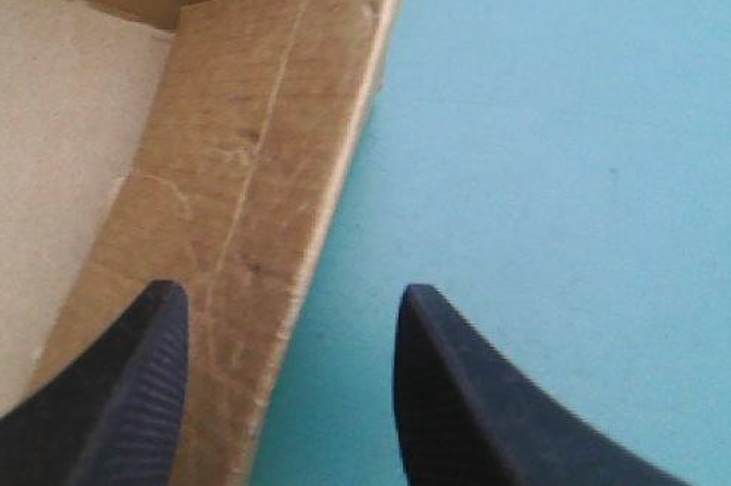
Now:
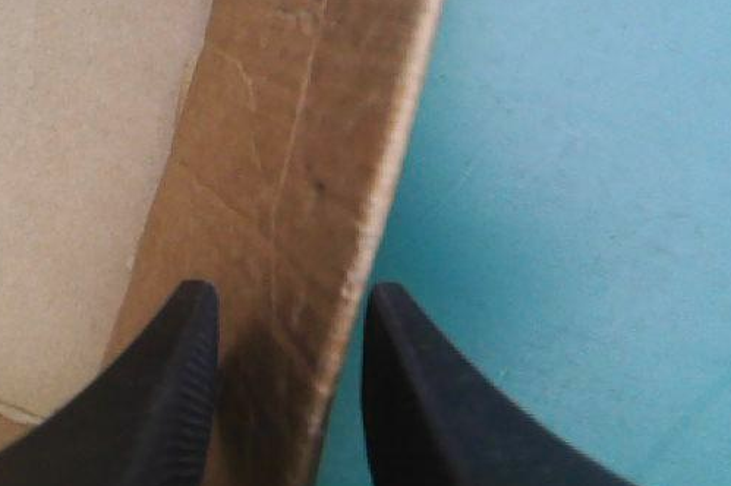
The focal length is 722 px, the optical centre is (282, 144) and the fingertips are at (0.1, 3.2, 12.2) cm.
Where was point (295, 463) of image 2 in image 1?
[237, 457]
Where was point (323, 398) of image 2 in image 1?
[261, 410]
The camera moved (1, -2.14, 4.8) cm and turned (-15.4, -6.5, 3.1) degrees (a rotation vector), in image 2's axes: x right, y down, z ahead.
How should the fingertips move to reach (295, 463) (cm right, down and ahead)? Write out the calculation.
Same point in image 1: (237, 457)
Lens distortion: small
Without the rotation = (237, 457) rotated by (15.4, 6.5, -3.1) degrees = (330, 246)
Disparity in y = 246 − 463 = -217 px
Pixels from centre = 246 − 144 = 102 px
Depth = (focal length × move down − pixels from centre × move ahead) ÷ disparity = (722 × (-2.14) − 102 × 4.8) ÷ (-217) = (-1545.08 − 489.6) ÷ (-217) = -2034.68 ÷ (-217) = 9.4 cm
Right of the camera = (x − centre x) × depth ÷ focal length = (295 − 282) × 9.4 ÷ 722 = 0.2 cm
Down from the camera = (y − centre y) × depth ÷ focal length = (463 − 144) × 9.4 ÷ 722 = 4.2 cm
From the fingertips = (right, down, depth) − fingertips = (0.2, 4.2, 9.4) − (0.1, 3.2, 12.2) = (0.1, 1.0, -2.8) cm
If I closed now, would that point be between the fingertips? maybe
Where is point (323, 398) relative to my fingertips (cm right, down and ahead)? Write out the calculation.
Same point in image 1: (261, 410)
Lens distortion: small
Without the rotation = (261, 410) rotated by (15.4, 6.5, -3.1) degrees = (351, 204)
Disparity in y = 204 − 398 = -194 px
Pixels from centre = 204 − 144 = 60 px
Depth = (focal length × move down − pixels from centre × move ahead) ÷ disparity = (722 × (-2.14) − 60 × 4.8) ÷ (-194) = (-1545.08 − 288) ÷ (-194) = -1833.08 ÷ (-194) = 9.4 cm
Right of the camera = (x − centre x) × depth ÷ focal length = (323 − 282) × 9.4 ÷ 722 = 0.5 cm
Down from the camera = (y − centre y) × depth ÷ focal length = (398 − 144) × 9.4 ÷ 722 = 3.3 cm
From the fingertips = (right, down, depth) − fingertips = (0.5, 3.3, 9.4) − (0.1, 3.2, 12.2) = (0.4, 0.1, -2.8) cm
If I closed now, would that point be between the fingertips? maybe
